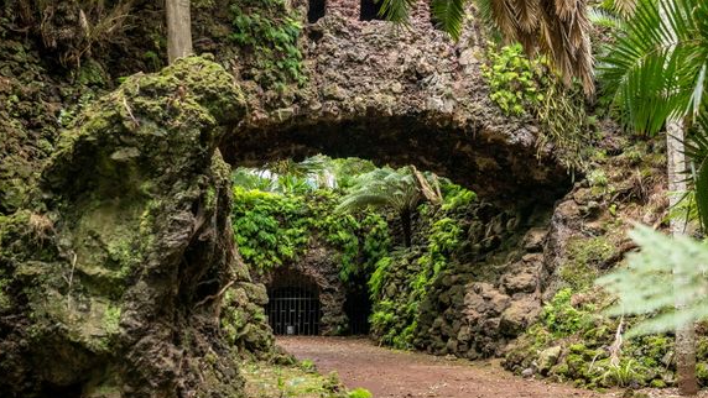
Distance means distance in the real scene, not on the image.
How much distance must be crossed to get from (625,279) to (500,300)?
10.0 m

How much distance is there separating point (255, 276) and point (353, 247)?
2182 millimetres

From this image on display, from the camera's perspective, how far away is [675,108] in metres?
3.60

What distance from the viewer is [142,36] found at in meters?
8.65

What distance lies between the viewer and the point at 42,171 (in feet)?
14.4

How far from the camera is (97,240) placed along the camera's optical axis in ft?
13.8

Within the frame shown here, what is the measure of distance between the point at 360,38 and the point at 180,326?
21.2ft

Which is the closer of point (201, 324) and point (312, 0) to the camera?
point (201, 324)

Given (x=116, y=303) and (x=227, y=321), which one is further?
(x=227, y=321)

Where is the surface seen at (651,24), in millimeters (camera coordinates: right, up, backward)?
(1410, 828, -3262)

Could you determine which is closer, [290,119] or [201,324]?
[201,324]

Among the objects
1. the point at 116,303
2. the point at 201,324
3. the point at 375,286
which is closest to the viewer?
the point at 116,303

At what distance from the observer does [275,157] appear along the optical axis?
10648 millimetres

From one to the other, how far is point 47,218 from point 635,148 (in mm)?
8380

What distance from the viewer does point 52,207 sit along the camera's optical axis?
4305 mm

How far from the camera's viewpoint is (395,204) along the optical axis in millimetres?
14307

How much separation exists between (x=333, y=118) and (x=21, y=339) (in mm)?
6201

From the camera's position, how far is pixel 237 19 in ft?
30.1

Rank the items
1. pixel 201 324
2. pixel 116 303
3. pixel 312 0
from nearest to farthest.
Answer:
1. pixel 116 303
2. pixel 201 324
3. pixel 312 0

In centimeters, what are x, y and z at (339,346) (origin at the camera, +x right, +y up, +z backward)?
(-24, -269, -1344)

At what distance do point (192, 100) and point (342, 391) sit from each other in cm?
324

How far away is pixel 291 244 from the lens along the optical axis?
15.8 meters

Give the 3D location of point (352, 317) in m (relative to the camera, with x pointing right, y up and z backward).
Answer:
(-0.02, -2.74, -17.09)
